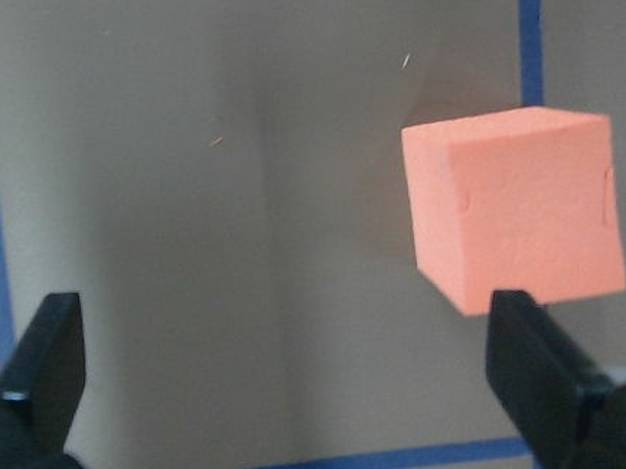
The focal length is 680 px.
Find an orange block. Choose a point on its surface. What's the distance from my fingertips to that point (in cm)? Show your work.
Where the fingertips would meet: at (283, 310), depth ≈ 15.9 cm
Orange block: at (514, 207), depth ≈ 23.9 cm
Ahead = object depth - fingertip depth = 23.9 - 15.9 = 8.0 cm
Right of the fingertips ≈ 8.8 cm
Down from the fingertips ≈ -1.7 cm
Straight-line distance = √(ahead² + right² + down²) = √(8.0² + 8.8² + (-1.7)²) = 12.0 cm
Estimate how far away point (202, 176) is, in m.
0.30
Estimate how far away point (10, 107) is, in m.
0.29
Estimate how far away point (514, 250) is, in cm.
24.1
